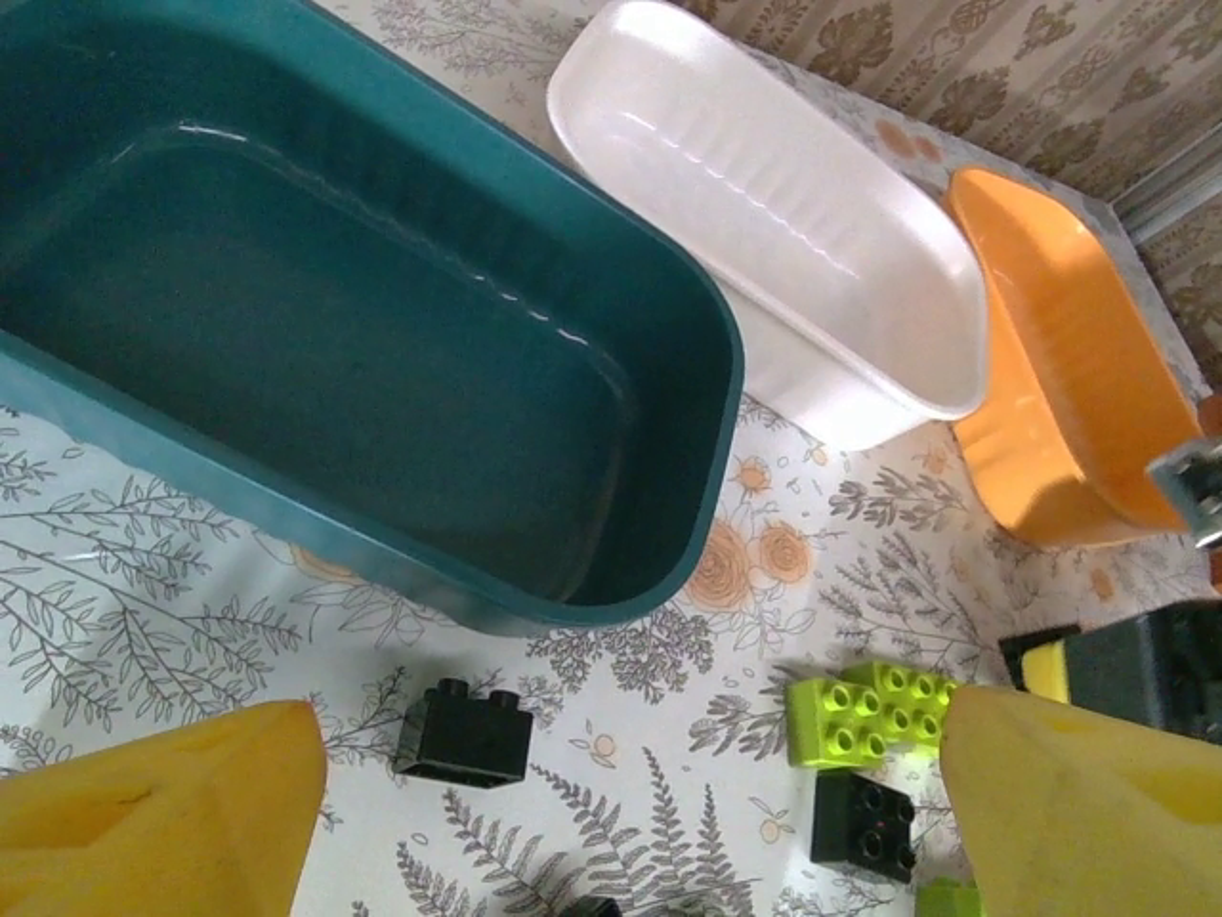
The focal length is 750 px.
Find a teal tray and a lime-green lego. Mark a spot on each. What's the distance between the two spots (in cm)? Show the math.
Teal tray: pixel (298, 285), depth ≈ 27.5 cm
Lime-green lego: pixel (833, 717), depth ≈ 28.6 cm
Difference in the image plane ≈ 26.0 cm
Depth difference = 28.6 − 27.5 = 1.1 cm
Total distance = √(difference in the image plane² + depth difference²) = √(26.0² + 1.1²) = 26.0 cm
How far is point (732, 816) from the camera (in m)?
0.269
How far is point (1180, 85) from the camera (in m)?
0.655
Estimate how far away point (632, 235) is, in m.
0.286
